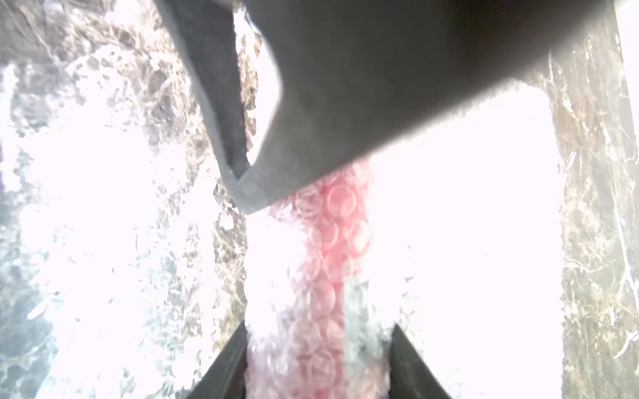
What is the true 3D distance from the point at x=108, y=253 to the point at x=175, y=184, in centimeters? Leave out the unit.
3.7

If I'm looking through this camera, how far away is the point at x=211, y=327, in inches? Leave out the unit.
4.2

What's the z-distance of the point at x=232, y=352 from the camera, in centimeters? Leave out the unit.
7.2

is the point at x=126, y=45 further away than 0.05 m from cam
yes

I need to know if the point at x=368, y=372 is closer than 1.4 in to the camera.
no

